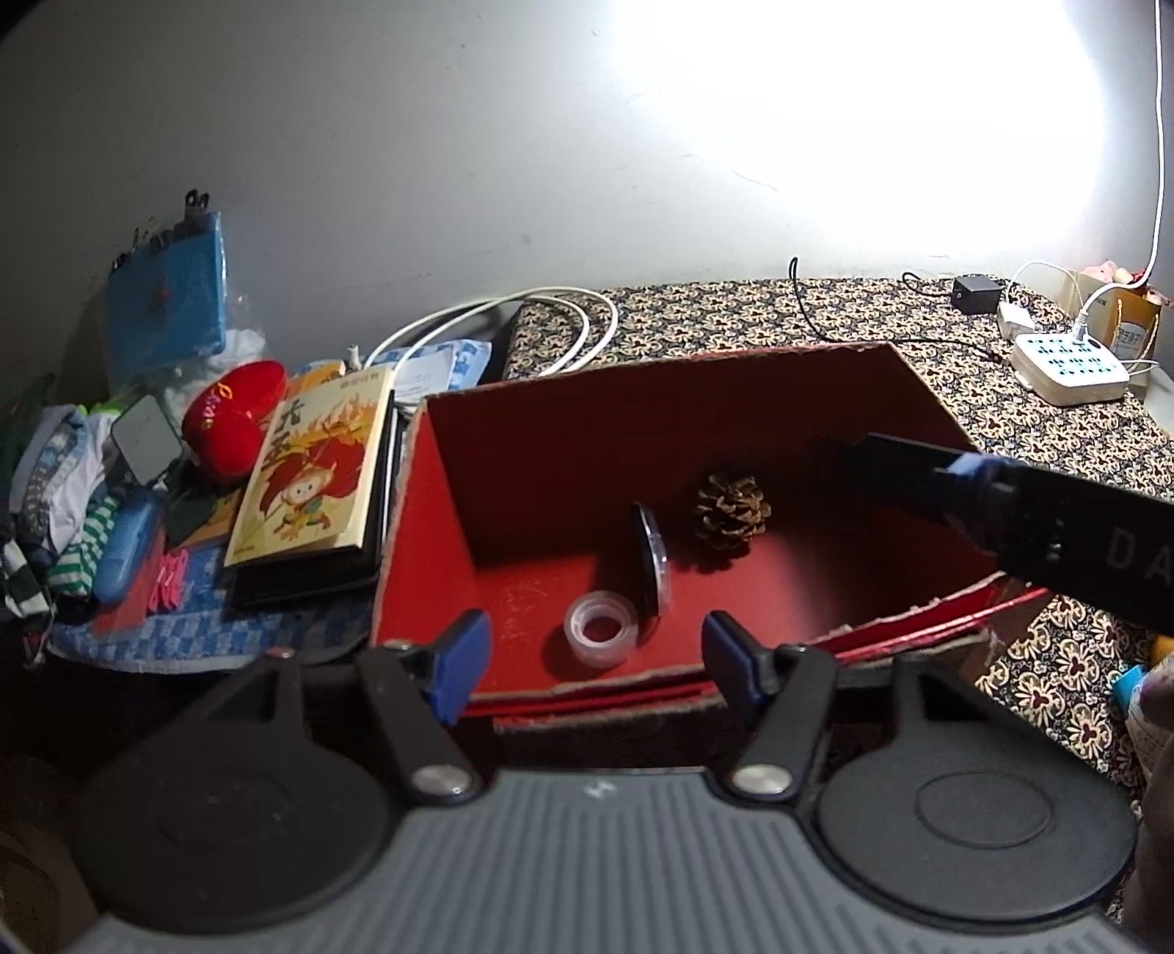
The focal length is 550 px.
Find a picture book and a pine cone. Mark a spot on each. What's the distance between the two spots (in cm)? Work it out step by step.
Picture book: pixel (312, 470), depth ≈ 40.7 cm
Pine cone: pixel (732, 511), depth ≈ 32.3 cm
Gap across the image ≈ 32.0 cm
Depth gap = 40.7 - 32.3 = 8.4 cm
Straight-line distance = sqrt(gap across the image^2 + depth gap^2) = sqrt(32.0^2 + 8.4^2) = 33.1 cm
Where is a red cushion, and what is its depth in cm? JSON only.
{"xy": [232, 412], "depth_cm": 46.3}
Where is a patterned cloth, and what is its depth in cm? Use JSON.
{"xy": [1028, 412], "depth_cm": 41.4}
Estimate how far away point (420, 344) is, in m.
0.599
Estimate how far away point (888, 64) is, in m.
0.423
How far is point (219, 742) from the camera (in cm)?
5.7
